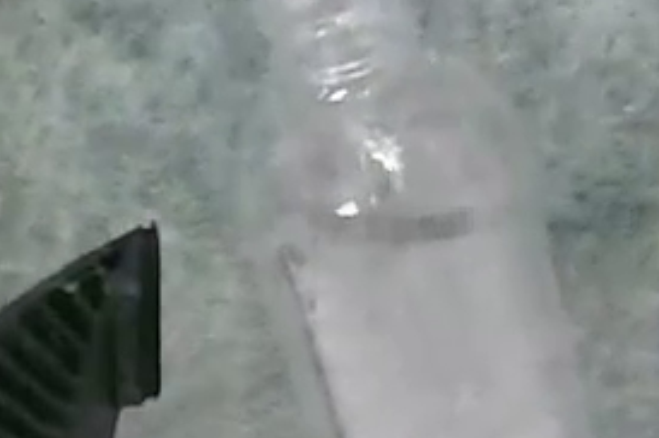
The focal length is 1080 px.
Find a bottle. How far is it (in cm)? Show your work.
Location: (412, 297)
Edges: (287, 350), (554, 277)
Size in the image = sqrt((554 - 287)^2 + (350 - 277)^2) = 277 px
Real size: about 4.7 cm
Depth = focal length * real size / size in the image = 1080 * 4.7 / 277 = 18.3 cm
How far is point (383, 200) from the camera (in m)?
0.176
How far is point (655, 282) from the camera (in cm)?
18.4
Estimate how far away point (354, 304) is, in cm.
18.4
